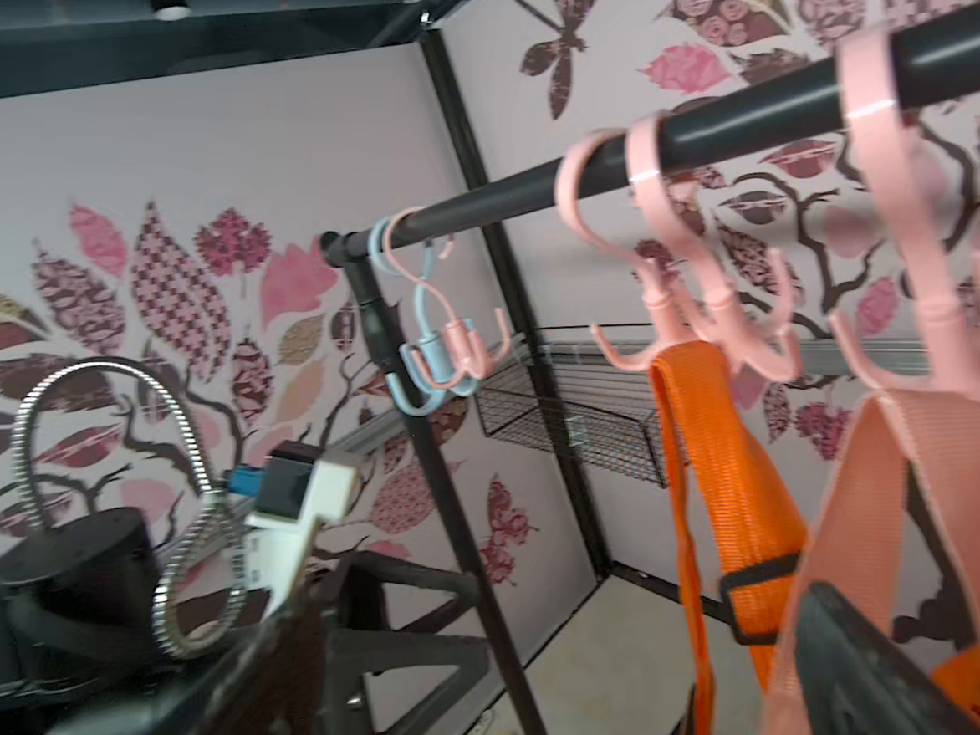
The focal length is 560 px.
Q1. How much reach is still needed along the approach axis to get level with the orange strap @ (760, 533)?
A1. 4.0 inches

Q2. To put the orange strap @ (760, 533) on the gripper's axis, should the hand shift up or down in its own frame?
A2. down

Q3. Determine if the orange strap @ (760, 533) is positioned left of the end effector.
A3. no

